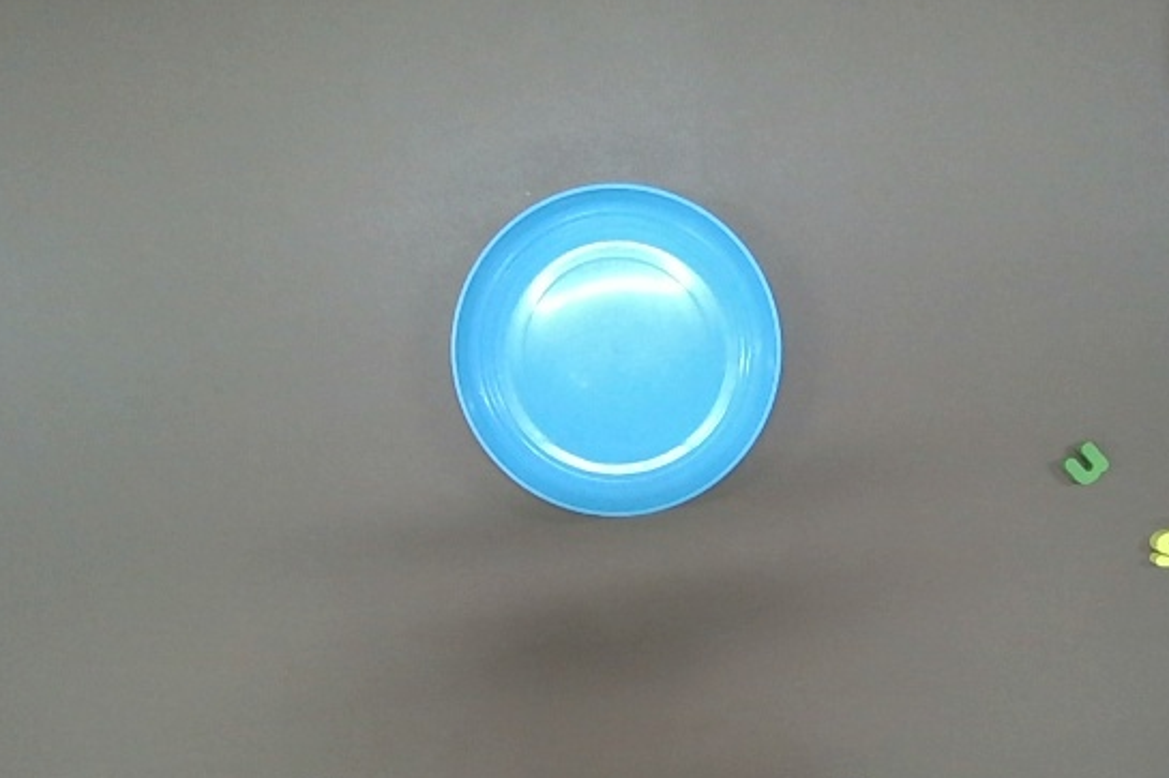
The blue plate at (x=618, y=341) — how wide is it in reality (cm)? 19.6
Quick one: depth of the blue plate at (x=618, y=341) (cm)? 51.3
